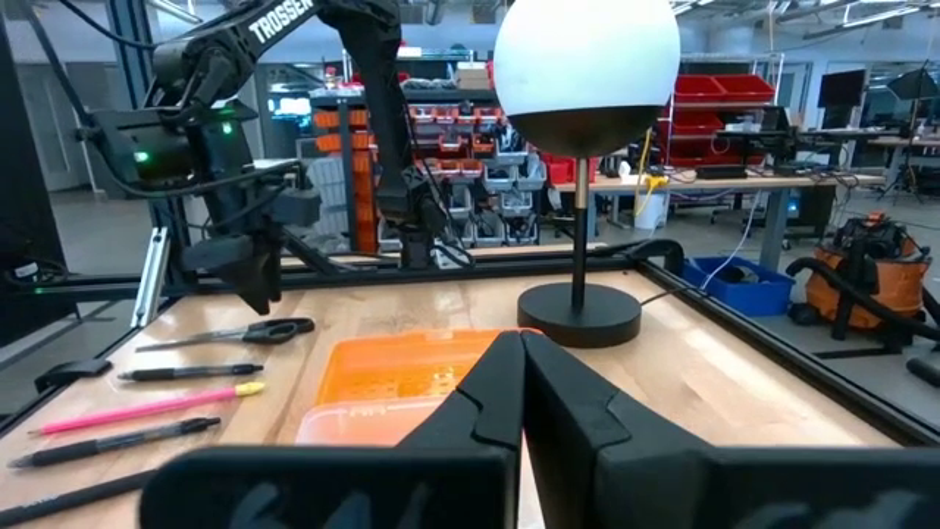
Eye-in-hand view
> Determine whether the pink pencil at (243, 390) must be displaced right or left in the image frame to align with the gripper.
Right
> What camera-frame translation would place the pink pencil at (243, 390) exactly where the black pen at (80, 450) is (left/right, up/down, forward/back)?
85 mm to the left, 25 mm down and 82 mm back
